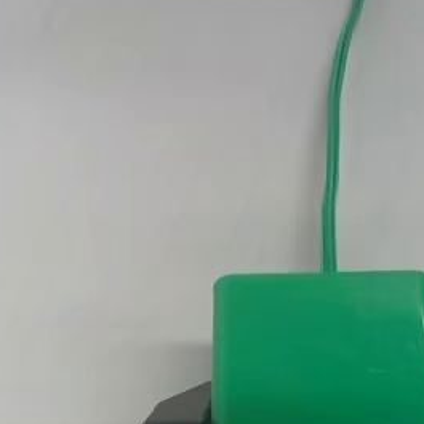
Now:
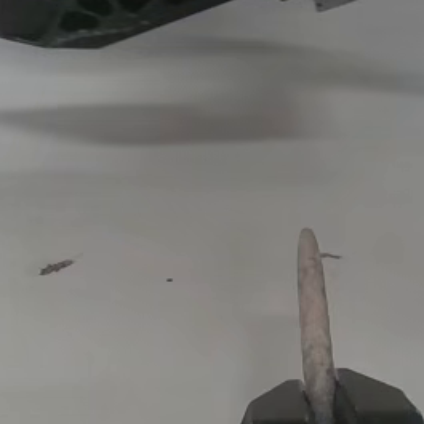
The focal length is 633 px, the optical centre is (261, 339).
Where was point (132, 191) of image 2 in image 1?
out of view
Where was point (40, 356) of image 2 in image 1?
out of view
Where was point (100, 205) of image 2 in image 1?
out of view
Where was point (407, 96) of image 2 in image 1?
out of view
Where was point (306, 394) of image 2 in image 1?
on the gripper
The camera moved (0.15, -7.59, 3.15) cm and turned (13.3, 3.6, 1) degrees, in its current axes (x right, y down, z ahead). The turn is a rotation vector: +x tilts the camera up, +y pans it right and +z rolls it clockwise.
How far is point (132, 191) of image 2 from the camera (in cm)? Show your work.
Match in image 1: out of view, so can't triangulate
Estimated depth: about 14.8 cm
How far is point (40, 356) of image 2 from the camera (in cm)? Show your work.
Match in image 1: out of view, so can't triangulate
Estimated depth: about 12.4 cm
